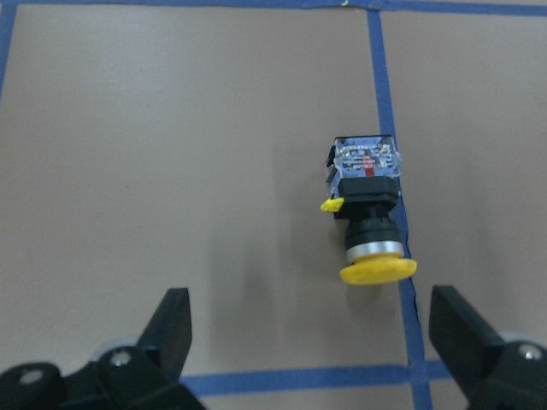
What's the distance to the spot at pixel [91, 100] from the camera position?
around 0.245 meters

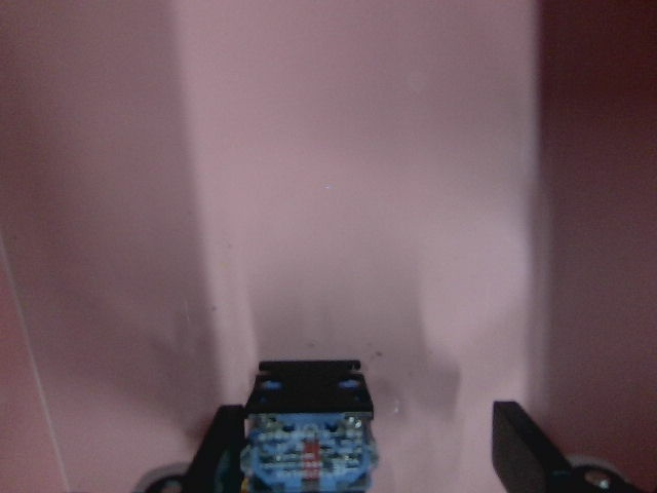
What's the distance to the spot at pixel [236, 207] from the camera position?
around 0.138 meters

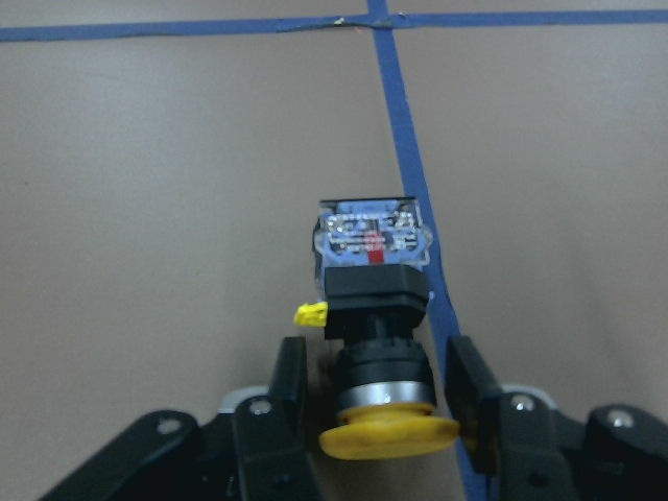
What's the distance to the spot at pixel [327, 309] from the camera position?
around 0.136 meters

